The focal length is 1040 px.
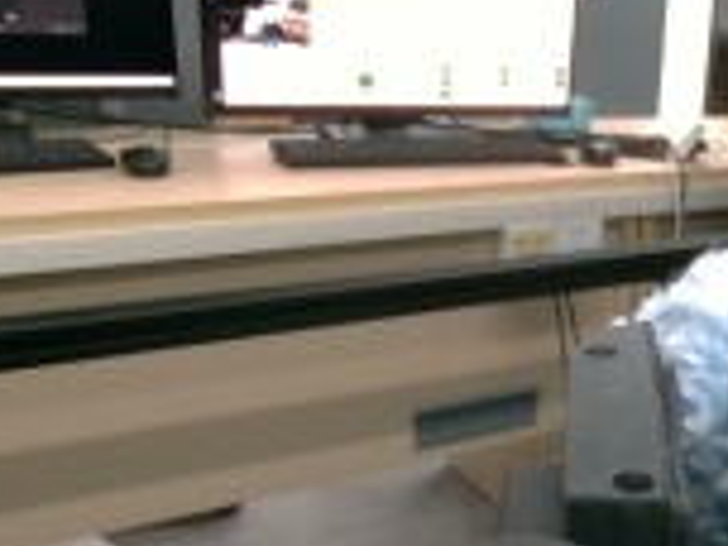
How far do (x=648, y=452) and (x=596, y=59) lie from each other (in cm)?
531.5

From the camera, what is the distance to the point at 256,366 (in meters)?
1.412

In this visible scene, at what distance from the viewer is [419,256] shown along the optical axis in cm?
142.0

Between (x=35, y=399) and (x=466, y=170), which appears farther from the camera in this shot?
(x=466, y=170)

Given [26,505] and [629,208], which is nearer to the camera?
[26,505]

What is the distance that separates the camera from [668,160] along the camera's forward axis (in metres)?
1.630

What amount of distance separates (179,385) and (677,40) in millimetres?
4553

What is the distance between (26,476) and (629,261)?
2.500ft

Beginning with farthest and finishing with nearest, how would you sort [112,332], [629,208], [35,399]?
[629,208] → [35,399] → [112,332]

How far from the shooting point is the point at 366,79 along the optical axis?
5.610 feet

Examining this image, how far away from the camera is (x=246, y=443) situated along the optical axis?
1.434 metres

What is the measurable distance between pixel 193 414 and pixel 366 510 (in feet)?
2.464

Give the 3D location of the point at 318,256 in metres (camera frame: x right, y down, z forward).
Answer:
(-0.051, -0.020, 1.364)

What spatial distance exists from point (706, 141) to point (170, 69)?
0.880 m

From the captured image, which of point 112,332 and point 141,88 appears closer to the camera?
point 112,332

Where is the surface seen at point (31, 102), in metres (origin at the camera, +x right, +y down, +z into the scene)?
(-0.482, -0.250, 1.728)

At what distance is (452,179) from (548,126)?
395 mm

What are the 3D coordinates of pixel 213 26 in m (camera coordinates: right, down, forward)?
(-0.205, -0.353, 1.617)

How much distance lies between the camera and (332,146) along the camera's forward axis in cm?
159.5

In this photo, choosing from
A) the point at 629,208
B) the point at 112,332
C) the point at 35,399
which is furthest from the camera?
the point at 629,208

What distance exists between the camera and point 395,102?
1.734 m

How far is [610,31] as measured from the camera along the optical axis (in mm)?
5157

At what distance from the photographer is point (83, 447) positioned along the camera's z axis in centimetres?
135.4
